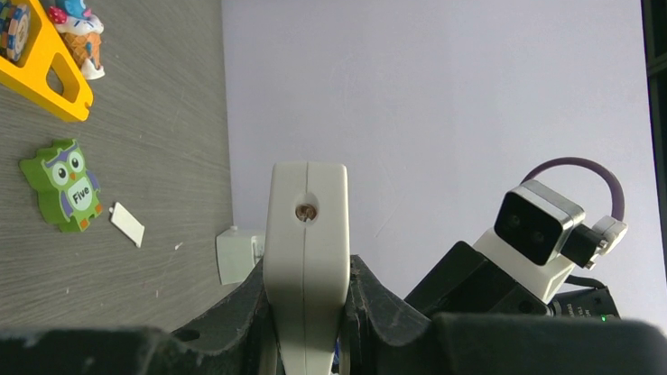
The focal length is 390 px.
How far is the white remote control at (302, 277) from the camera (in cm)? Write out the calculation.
Actual size ~ 2.0 cm
Edge pixels: (263, 277), (349, 277)
Apparent size = 349 - 263 = 86 px
Depth = focal length * actual size / apparent size = 390 * 2.0 / 86 = 9.1 cm
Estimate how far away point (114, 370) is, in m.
0.032
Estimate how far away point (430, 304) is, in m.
0.242
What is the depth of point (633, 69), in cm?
84.3
